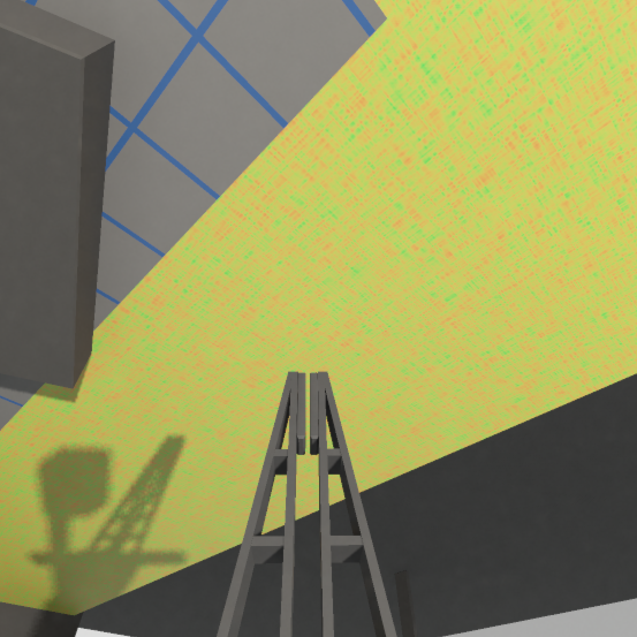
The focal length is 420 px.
(1) What's the depth to the point at x=446, y=536, in cm?
Solution: Approximately 241 cm
(2) need distance the point at x=62, y=344 to the point at x=119, y=591
[cm]
Solution: Approximately 52 cm
(3) Estimate the distance between the camera and the point at x=318, y=206. [cm]
Solution: Approximately 19 cm
(4) Which object lies further away from the lens, the point at x=119, y=591 or the point at x=306, y=30?
Solution: The point at x=119, y=591
(5) farther from camera: the point at x=62, y=344 than the point at x=175, y=356?
Solution: No
(6) Give me the depth of the point at x=98, y=424. [cm]
Solution: Approximately 30 cm
